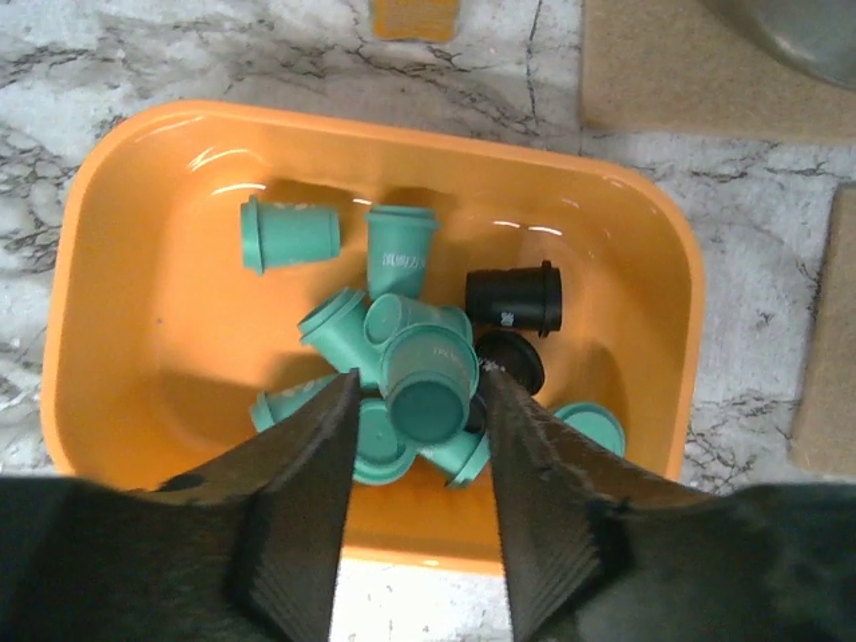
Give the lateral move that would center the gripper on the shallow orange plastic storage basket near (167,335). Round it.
Lining my fingers up with the shallow orange plastic storage basket near (167,335) takes a sideways move of 12 cm to the left.
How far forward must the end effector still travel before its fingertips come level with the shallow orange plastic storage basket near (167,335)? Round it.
In the pointing direction, the distance still to close between the jaws and the shallow orange plastic storage basket near (167,335) is 8 cm.
